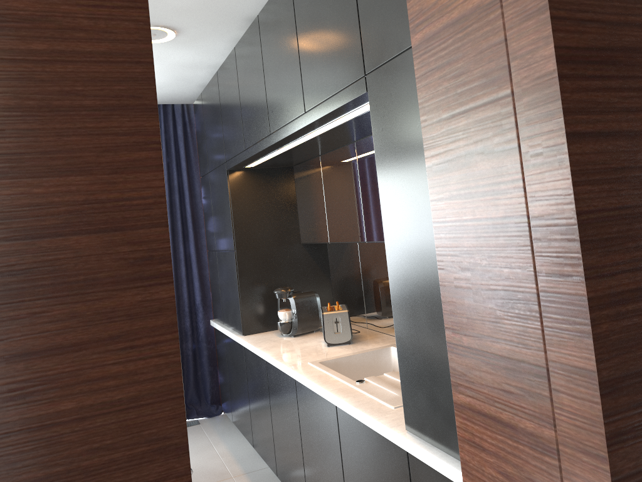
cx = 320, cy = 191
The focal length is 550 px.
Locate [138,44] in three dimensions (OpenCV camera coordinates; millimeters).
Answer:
(-222, -178, 671)

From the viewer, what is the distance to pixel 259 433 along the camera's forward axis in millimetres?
3463

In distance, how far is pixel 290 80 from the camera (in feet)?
8.16

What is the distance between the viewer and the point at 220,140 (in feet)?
12.5

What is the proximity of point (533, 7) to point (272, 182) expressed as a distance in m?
2.97

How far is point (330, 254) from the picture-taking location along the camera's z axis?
12.9 ft

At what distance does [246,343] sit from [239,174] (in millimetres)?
1105

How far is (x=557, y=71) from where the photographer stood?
93 cm

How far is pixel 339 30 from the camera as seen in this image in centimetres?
199

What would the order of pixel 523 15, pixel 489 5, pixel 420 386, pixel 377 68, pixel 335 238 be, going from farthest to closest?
pixel 335 238 → pixel 377 68 → pixel 420 386 → pixel 489 5 → pixel 523 15

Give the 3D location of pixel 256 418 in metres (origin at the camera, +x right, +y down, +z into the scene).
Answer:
(-0.41, 1.43, 3.49)

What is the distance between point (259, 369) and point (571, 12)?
9.44 ft

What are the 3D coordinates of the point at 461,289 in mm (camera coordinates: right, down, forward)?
(309, 215, 1221)

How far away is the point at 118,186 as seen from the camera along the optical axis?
647 mm

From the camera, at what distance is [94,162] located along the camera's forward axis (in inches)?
25.2

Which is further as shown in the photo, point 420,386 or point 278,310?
point 278,310

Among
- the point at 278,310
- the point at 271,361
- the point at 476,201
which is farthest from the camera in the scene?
the point at 278,310

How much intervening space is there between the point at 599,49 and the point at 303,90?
150 centimetres

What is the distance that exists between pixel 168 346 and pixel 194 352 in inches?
162

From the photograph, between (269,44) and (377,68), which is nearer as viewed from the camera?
(377,68)

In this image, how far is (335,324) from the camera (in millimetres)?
3092

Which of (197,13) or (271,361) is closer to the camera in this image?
(197,13)

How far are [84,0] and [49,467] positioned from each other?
524 millimetres
